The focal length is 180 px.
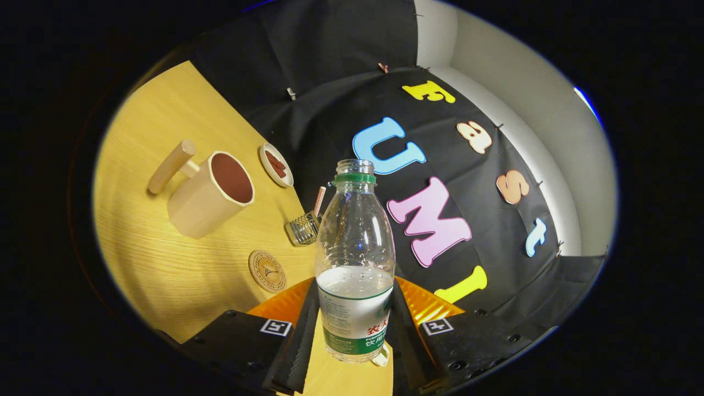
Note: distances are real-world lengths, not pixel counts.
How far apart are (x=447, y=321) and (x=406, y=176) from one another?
75.8cm

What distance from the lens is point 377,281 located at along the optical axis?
0.368 feet

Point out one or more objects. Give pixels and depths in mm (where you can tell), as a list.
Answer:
- wooden table (159, 275)
- cup (212, 192): 135 mm
- uncapped bottle (355, 258): 114 mm
- small glass (303, 228)

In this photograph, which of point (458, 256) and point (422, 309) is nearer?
point (422, 309)

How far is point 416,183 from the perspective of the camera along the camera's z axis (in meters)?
0.760

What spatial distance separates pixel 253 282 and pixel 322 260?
0.608 feet

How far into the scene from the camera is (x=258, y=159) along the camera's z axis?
0.555 m

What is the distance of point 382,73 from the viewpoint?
974mm

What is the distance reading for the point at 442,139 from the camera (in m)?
0.813

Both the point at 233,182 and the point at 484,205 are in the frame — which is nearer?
the point at 233,182

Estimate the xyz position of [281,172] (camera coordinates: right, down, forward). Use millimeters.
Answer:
(-276, -138, 615)

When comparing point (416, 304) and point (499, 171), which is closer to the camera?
point (416, 304)

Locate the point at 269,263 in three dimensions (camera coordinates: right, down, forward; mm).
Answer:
(-153, 118, 279)

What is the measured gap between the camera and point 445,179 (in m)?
0.758

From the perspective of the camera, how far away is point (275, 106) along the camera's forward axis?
904 mm

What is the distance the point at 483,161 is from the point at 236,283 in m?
1.107

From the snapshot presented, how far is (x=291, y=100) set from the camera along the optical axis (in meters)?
0.919

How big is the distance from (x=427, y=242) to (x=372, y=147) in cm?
55.6
